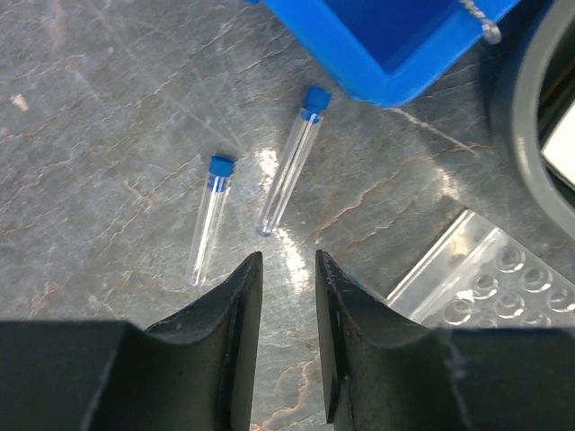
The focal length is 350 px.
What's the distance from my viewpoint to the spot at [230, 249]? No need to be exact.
219 millimeters.
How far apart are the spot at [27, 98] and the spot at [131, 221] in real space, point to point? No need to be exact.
91 millimeters.
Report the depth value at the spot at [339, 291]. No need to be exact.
99 millimeters.
